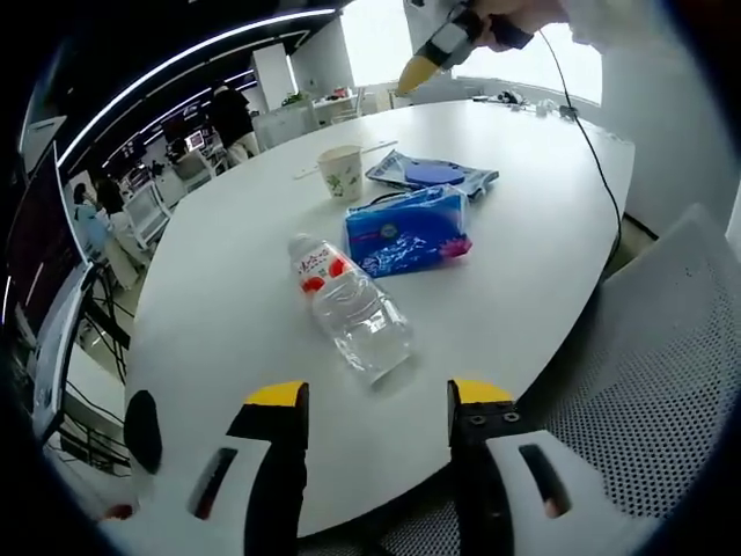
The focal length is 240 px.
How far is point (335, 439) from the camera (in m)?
0.15
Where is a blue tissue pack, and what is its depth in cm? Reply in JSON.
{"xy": [408, 229], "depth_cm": 26.2}
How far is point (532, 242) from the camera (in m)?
0.25
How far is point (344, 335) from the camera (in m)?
0.18
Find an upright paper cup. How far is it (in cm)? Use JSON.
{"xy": [340, 172], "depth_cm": 34.3}
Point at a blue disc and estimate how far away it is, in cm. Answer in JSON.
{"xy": [431, 174], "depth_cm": 39.0}
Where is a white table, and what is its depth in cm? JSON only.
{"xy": [232, 278], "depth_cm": 30.5}
